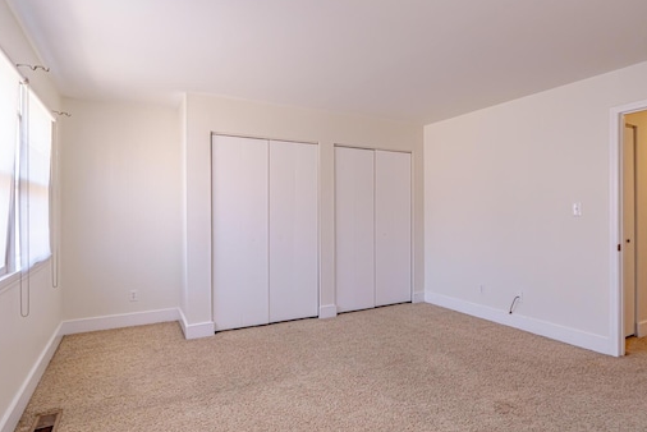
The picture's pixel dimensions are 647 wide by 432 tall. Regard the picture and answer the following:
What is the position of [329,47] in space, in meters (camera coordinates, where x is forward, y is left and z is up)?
(2.71, -0.04, 1.24)

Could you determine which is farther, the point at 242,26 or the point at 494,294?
the point at 494,294

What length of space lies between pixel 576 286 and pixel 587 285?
4.0 inches

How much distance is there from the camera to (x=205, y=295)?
12.5 ft

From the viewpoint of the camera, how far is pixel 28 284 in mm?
2642

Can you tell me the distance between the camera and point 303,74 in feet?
10.7

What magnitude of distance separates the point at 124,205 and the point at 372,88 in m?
3.00

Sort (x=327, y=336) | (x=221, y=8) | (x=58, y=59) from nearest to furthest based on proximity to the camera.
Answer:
(x=221, y=8) < (x=58, y=59) < (x=327, y=336)

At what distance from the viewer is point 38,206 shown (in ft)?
9.67

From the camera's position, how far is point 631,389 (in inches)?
101

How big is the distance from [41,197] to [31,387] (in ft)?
4.78

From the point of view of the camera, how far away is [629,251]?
143 inches

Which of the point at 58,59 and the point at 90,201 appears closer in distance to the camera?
the point at 58,59

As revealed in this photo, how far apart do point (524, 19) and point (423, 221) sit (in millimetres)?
3179

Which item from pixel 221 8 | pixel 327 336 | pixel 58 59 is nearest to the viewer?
pixel 221 8

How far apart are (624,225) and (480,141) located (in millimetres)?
1673

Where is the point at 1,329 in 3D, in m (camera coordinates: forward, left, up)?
(2.09, 1.81, -0.64)

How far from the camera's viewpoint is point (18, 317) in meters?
2.39

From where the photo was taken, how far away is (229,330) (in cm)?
397

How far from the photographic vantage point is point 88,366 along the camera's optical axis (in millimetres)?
3071

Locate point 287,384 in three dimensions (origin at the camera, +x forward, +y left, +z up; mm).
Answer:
(2732, 271, -1257)

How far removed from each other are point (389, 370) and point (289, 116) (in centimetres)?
289

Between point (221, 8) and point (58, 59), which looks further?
point (58, 59)
